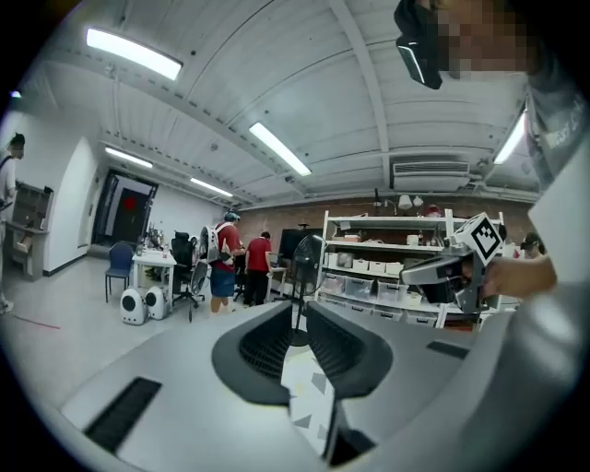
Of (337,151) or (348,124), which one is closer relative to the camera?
(348,124)

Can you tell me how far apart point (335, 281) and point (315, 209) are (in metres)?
1.91

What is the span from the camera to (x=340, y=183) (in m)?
3.13

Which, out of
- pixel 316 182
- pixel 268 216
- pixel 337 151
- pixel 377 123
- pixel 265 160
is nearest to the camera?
pixel 377 123

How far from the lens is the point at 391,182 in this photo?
2.40m

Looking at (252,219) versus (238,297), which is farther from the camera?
(252,219)

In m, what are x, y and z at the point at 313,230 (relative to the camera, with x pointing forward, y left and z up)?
(2.946, -0.355, 0.125)

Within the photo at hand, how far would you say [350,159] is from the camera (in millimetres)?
2014

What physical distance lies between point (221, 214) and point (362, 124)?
5430 mm

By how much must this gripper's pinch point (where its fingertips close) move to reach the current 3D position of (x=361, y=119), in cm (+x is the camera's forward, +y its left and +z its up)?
(126.9, -81.8, 154.8)

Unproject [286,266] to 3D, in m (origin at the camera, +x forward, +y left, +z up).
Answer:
(3.479, 0.280, -0.790)

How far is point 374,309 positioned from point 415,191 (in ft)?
7.49

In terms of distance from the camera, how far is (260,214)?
15.138 feet

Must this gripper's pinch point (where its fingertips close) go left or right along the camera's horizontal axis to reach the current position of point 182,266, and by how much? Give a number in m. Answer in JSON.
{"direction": "left", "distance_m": 1.759}

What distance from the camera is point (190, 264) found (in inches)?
86.90

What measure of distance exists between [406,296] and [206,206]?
6180 mm

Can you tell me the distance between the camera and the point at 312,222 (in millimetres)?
3397

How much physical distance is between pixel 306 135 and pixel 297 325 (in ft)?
9.03

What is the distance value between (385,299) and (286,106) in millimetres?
2960

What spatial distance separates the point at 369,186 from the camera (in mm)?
2784

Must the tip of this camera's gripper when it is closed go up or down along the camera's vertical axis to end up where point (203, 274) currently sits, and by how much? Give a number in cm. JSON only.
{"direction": "down", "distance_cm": 40.8}

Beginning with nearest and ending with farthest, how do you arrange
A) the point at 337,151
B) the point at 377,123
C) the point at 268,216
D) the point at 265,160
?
the point at 377,123
the point at 337,151
the point at 265,160
the point at 268,216

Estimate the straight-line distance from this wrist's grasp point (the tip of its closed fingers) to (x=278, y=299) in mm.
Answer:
3217

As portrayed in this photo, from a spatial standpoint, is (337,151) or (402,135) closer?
(402,135)

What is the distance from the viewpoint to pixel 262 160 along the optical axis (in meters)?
2.37

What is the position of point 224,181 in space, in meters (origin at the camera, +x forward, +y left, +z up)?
(3.643, 2.122, 1.601)

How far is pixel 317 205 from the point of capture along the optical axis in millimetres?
3443
